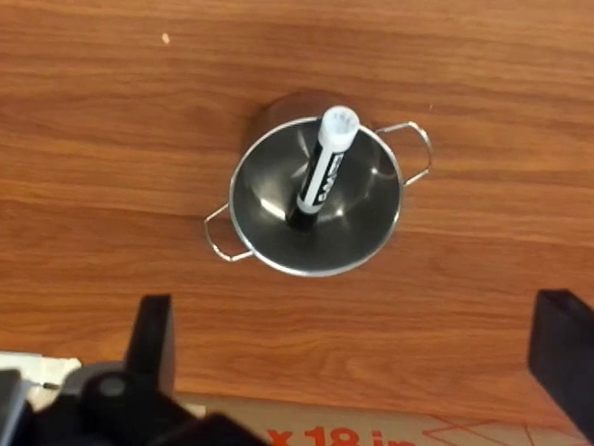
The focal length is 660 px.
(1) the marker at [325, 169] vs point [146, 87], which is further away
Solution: point [146, 87]
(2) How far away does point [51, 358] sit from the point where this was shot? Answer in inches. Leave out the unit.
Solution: 19.8
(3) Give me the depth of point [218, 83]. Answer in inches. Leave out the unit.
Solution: 16.3
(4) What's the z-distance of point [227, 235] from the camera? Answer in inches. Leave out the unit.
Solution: 18.1
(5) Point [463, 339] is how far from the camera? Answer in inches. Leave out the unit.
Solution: 19.6
